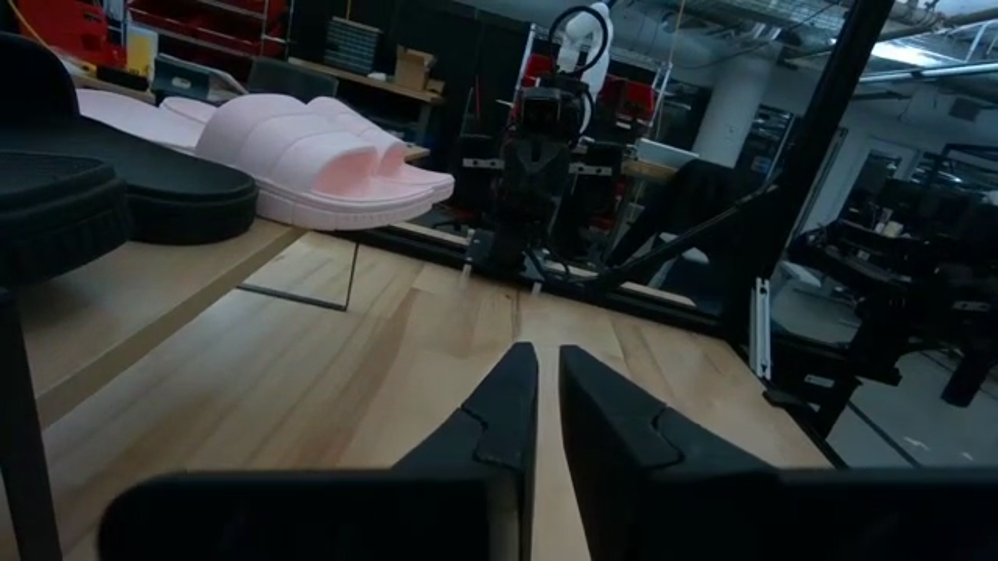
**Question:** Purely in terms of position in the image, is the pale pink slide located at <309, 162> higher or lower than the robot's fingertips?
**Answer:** higher

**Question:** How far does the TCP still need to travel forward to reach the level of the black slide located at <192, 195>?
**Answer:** 0.140 meters

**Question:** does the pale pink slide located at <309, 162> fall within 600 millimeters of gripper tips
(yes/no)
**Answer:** yes

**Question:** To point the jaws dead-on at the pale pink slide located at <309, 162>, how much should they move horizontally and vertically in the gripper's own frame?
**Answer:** left: 0.127 meters, then up: 0.021 meters

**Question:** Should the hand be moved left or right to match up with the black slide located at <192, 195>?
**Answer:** left

